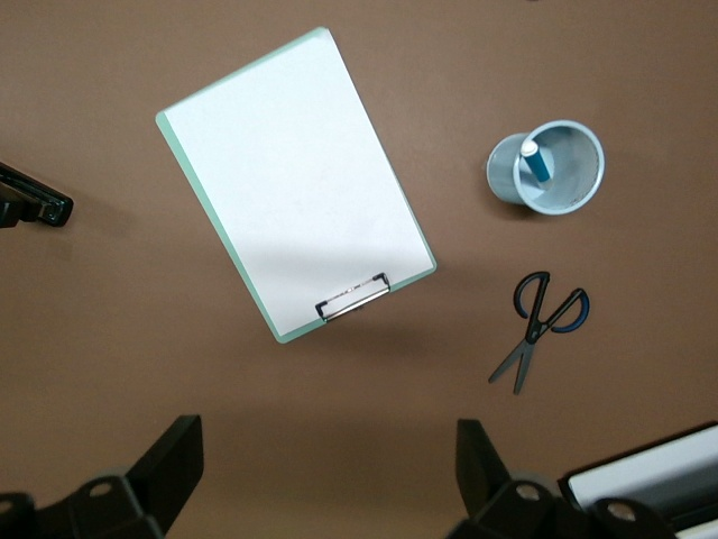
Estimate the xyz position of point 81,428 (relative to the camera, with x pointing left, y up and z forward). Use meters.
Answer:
(0.371, -0.208, 0.568)

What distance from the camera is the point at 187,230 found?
0.523 m

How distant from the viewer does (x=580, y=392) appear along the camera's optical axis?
0.565 meters

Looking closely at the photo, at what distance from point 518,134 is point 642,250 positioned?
0.218 m

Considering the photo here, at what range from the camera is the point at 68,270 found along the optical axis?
0.530m

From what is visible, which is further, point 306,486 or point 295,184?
point 306,486

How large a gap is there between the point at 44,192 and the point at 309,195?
30.8cm

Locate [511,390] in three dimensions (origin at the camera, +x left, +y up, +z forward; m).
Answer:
(-0.194, -0.155, 0.564)

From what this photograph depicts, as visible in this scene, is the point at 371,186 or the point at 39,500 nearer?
the point at 371,186

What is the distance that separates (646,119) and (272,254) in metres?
0.470

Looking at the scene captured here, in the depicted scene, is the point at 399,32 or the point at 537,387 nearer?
the point at 399,32

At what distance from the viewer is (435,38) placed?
1.593 feet

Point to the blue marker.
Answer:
(536, 162)

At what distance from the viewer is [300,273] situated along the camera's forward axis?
532 mm

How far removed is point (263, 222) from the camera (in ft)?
1.708

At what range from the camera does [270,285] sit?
53.4 cm

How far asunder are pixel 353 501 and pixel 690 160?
607 mm

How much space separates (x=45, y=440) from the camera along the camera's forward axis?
0.571m
